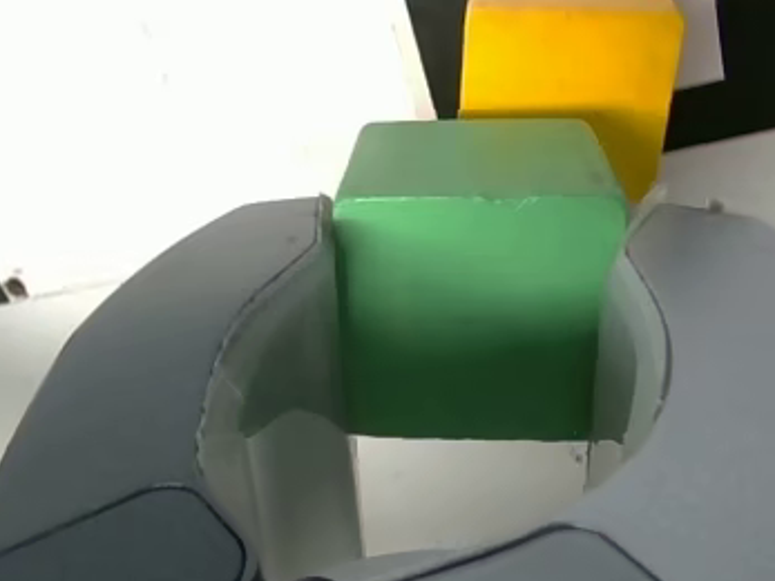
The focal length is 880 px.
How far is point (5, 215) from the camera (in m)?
0.30
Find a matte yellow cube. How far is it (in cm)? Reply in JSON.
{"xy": [559, 43], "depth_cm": 15.6}
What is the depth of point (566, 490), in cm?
31.7
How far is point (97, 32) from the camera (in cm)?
26.3
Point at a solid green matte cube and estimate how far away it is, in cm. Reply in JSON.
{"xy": [479, 231], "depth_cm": 11.3}
